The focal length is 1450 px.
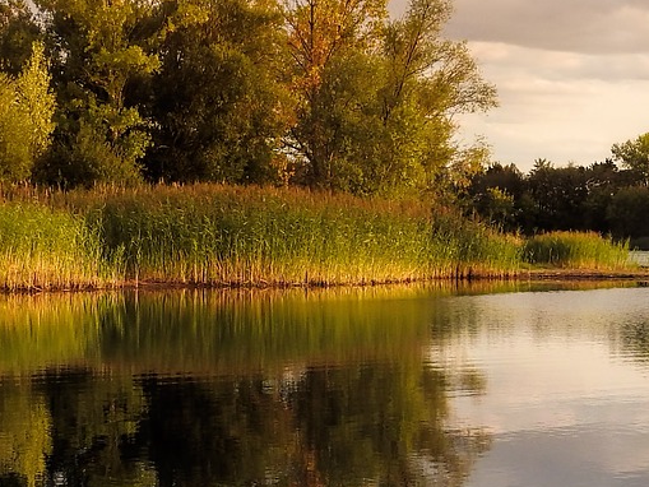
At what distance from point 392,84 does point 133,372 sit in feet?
148

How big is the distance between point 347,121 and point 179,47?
21.8 feet

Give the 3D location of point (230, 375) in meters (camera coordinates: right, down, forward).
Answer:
(-0.98, 1.37, 15.14)

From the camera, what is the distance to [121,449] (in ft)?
33.3

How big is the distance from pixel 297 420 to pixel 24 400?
2711 mm

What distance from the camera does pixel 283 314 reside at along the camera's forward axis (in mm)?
25987

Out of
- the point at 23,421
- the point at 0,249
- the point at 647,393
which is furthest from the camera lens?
the point at 0,249

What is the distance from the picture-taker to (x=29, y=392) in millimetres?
13584

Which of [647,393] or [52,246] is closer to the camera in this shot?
[647,393]

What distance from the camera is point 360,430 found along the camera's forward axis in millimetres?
11101

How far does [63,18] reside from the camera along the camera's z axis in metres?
50.8

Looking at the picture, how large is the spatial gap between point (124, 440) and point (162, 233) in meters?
24.4

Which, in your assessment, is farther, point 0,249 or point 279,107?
point 279,107

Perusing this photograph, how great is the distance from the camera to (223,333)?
2108 centimetres

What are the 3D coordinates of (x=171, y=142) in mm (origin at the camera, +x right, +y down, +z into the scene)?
(-5435, -3608, 51860)

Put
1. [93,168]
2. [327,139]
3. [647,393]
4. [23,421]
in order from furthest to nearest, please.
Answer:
[327,139]
[93,168]
[647,393]
[23,421]

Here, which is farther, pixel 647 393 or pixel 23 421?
pixel 647 393

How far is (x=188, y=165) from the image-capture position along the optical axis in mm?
51266

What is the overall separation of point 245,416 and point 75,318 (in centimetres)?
1281

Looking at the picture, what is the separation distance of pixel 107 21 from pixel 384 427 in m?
39.9

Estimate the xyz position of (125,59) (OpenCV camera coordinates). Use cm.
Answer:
(-669, -620, 4914)

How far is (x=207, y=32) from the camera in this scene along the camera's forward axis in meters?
52.8

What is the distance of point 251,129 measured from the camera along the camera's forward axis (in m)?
52.0
